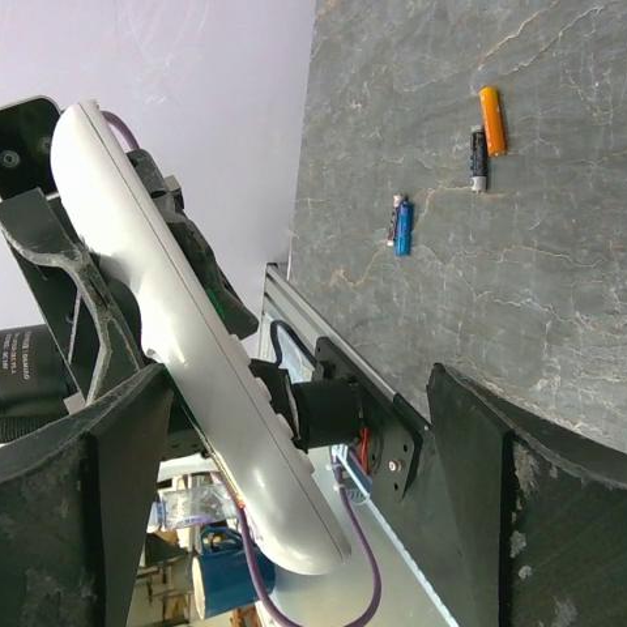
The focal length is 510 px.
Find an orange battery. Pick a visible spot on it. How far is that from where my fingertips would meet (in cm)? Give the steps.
Where the fingertips would meet: pixel (299, 377), depth ≈ 14.9 cm
Orange battery: pixel (490, 110), depth ≈ 31.7 cm
Ahead = object depth - fingertip depth = 31.7 - 14.9 = 16.8 cm
Right of the fingertips ≈ 11.7 cm
Down from the fingertips ≈ -14.5 cm
Distance = √(ahead² + right² + down²) = √(16.8² + 11.7² + (-14.5)²) = 25.1 cm
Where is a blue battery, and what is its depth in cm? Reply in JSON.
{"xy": [406, 209], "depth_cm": 41.1}
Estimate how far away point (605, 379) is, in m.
0.261
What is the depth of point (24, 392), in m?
0.264
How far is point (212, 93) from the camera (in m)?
0.620
